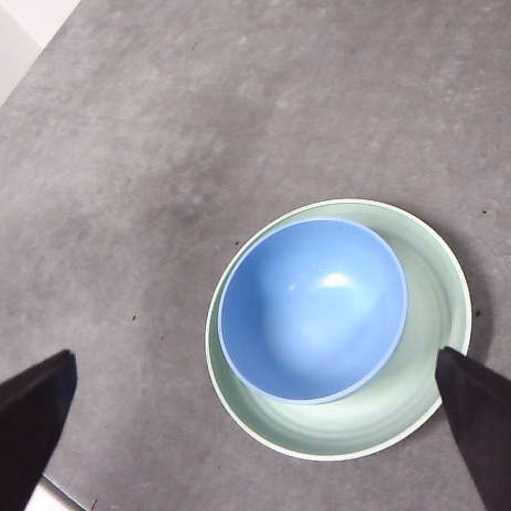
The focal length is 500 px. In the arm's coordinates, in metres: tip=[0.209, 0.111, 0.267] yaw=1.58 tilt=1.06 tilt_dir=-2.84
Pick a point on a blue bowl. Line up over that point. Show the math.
Blue bowl: at (312, 307)
Going straight down, the gripper lands at: (436, 504)
Error right in the image: about -0.066 m
Error up in the image: about 0.140 m
Image right, in the arm's axes = (cos(yaw), sin(yaw)) = (cos(1.58), sin(1.58)) = (-0.009, 1.000)
Image up, in the arm's axes = (-sin(yaw), cos(yaw)) = (-1.000, -0.009)
Move = error right * image right + error up * image up = -0.066 * (-0.009, 1.000) + 0.140 * (-1.000, -0.009) = (-0.139, -0.067) m
New position = tip + move = (0.209, 0.111) + (-0.139, -0.067) = (0.070, 0.044) m
Length of the move = sqrt((-0.139)^2 + (-0.067)^2) = 0.154 m
Lined up to begin with (within 0.02 m)? 0.154 >= 0.02, so no
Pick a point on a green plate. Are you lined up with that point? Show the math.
Green plate: at (356, 425)
Going straight down, the gripper lands at: (436, 504)
Error right in the image: about -0.043 m
Error up in the image: about 0.049 m
Image right, in the arm's axes = (cos(yaw), sin(yaw)) = (cos(1.58), sin(1.58)) = (-0.009, 1.000)
Image up, in the arm's axes = (-sin(yaw), cos(yaw)) = (-1.000, -0.009)
Move = error right * image right + error up * image up = -0.043 * (-0.009, 1.000) + 0.049 * (-1.000, -0.009) = (-0.049, -0.043) m
New position = tip + move = (0.209, 0.111) + (-0.049, -0.043) = (0.160, 0.068) m
Length of the move = sqrt((-0.049)^2 + (-0.043)^2) = 0.065 m
Lined up (within 0.02 m)? 0.065 >= 0.02, so no
